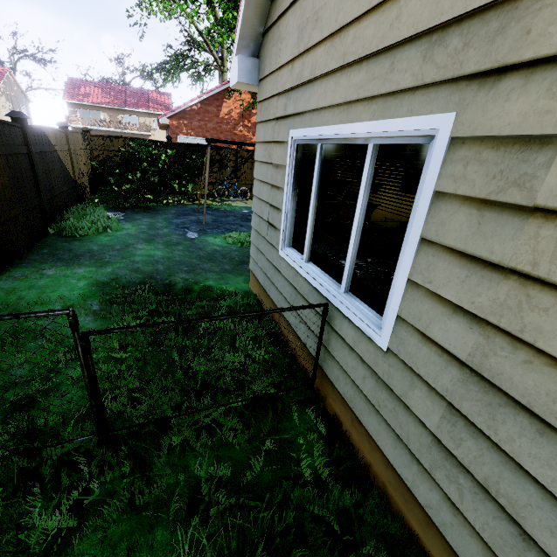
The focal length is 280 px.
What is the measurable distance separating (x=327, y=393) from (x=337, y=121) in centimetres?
241

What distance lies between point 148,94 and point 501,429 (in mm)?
54303

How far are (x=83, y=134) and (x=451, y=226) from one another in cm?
1302

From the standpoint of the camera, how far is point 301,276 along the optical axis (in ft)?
9.92

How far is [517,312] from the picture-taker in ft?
3.77

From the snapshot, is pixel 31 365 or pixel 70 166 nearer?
pixel 31 365

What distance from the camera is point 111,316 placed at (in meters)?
3.79

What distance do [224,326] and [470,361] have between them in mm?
2788

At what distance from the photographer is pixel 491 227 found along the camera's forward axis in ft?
4.00

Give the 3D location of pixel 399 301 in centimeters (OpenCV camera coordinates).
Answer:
(75, 14, 173)

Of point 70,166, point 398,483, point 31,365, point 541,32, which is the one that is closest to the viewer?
point 541,32

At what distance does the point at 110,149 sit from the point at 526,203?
45.0ft

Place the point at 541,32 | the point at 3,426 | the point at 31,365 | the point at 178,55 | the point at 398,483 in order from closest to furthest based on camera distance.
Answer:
the point at 541,32 < the point at 398,483 < the point at 3,426 < the point at 31,365 < the point at 178,55

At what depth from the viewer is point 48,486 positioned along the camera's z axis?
192cm

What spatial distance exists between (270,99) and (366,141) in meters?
2.12

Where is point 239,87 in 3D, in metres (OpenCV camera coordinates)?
(-0.57, -2.79, 4.08)

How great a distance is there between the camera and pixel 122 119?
39937 mm

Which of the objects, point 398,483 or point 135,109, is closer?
point 398,483

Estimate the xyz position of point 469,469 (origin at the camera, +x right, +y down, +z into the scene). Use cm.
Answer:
(94, 94, 139)

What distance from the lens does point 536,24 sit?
3.36 feet

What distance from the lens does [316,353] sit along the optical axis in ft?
8.79

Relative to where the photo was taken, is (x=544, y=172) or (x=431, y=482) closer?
(x=544, y=172)

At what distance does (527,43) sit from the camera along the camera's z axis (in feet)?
3.45
